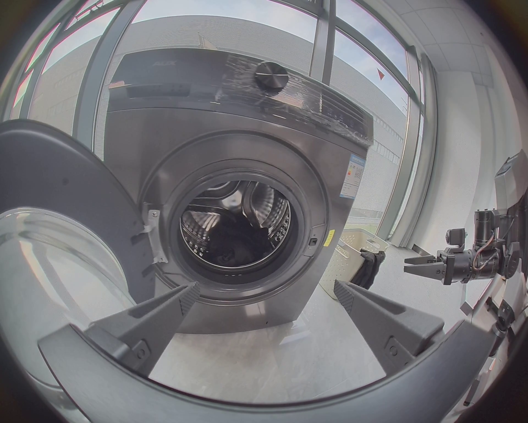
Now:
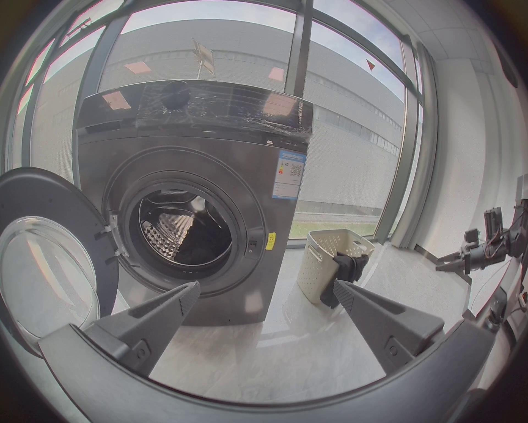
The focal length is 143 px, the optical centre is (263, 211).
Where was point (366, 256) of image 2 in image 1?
[383, 252]
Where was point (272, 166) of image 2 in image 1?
[345, 167]
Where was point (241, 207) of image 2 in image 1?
[312, 204]
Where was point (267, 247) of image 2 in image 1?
[325, 244]
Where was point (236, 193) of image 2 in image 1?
[312, 190]
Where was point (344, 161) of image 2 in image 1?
hidden
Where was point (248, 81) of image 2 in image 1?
hidden
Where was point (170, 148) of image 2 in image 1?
[256, 133]
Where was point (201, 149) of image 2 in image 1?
[290, 141]
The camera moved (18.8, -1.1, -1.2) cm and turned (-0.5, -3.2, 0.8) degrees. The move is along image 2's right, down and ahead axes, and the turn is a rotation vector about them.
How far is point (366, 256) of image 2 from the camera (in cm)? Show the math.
In image 1: (383, 252)
Lens distortion: too large to triangulate
Depth ≈ 61.5 cm
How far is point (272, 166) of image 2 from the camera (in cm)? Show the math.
In image 1: (345, 167)
Lens distortion: too large to triangulate
Depth ≈ 30.5 cm
